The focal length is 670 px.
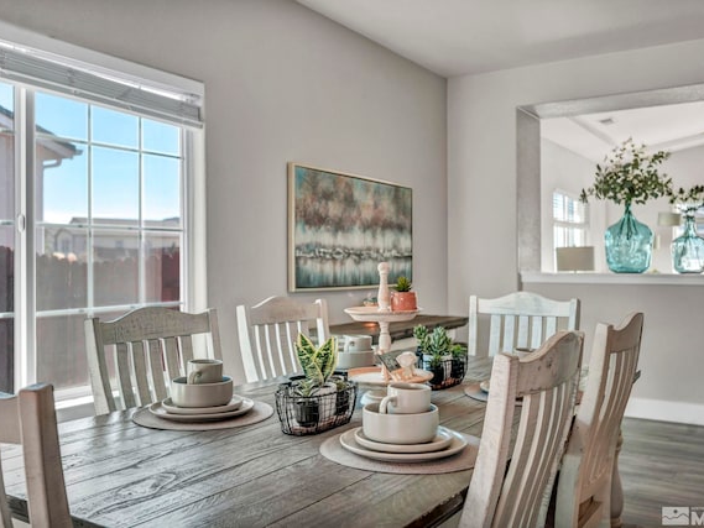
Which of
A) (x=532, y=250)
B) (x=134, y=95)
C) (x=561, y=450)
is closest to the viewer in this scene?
(x=561, y=450)

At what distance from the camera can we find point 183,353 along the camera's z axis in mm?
2156

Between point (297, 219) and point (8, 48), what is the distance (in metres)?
1.78

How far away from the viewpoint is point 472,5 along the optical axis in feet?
12.9

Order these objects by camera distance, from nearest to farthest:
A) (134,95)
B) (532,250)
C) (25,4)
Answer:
(25,4), (134,95), (532,250)

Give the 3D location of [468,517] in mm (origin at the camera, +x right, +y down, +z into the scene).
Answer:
(195, 426, 1135)

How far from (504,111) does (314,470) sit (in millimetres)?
4400

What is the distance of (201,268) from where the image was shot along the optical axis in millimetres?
3249

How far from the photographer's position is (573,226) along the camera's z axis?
8.78 meters

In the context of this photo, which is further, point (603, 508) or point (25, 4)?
point (25, 4)

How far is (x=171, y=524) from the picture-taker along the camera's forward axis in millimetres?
1040

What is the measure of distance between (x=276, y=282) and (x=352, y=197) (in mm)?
899

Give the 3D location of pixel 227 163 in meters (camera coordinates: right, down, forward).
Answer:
(-0.63, -0.51, 3.39)

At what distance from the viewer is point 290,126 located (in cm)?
382

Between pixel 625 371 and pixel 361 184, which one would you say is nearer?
pixel 625 371

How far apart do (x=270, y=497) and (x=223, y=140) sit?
2480 mm

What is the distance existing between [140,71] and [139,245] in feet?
2.50

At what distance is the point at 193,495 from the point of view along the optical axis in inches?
46.0

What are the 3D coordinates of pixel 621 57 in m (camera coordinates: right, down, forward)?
(1.89, -1.45, 4.75)

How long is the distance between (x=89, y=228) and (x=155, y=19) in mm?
986

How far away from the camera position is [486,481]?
111cm

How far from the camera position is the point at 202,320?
225 cm
